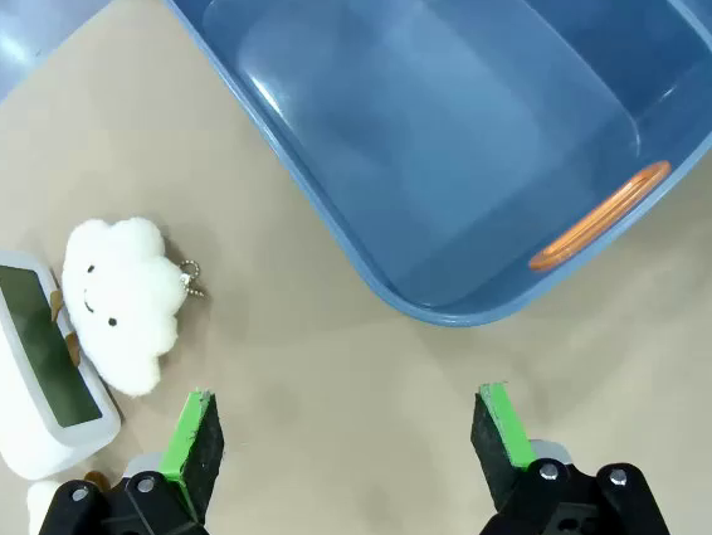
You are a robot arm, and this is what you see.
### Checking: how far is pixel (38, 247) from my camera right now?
268 mm

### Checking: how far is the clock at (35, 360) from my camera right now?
202 mm

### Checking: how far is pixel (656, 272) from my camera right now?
232 mm

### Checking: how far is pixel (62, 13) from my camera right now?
1222 mm

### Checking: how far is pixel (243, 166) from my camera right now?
261 mm

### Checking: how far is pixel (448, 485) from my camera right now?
228 mm

